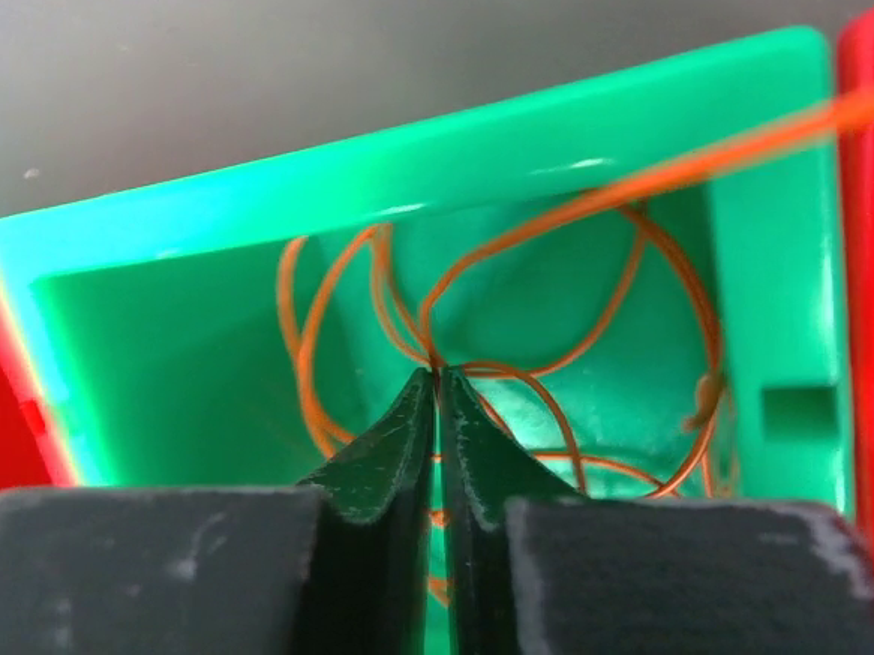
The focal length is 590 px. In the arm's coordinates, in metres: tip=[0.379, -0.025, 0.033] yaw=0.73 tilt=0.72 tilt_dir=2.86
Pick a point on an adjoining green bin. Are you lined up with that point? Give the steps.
Adjoining green bin: pixel (141, 288)
Where the gripper would land if lowered straight down: (456, 363)
Gap right in the image ≈ -0.037 m
Gap up in the image ≈ 0.032 m
Image right, in the arm's axes = (cos(yaw), sin(yaw)) = (cos(0.73), sin(0.73)) = (0.745, 0.667)
Image up, in the arm's axes = (-sin(yaw), cos(yaw)) = (-0.667, 0.745)
Move = gap right × image right + gap up × image up = -0.037 × (0.745, 0.667) + 0.032 × (-0.667, 0.745) = (-0.049, -0.001) m
New position = tip + move = (0.379, -0.025) + (-0.049, -0.001) = (0.330, -0.026) m
Distance to move = √((-0.049)² + (-0.001)²) = 0.049 m
Lined up (within 0.02 m)? 0.049 ≥ 0.02, so no
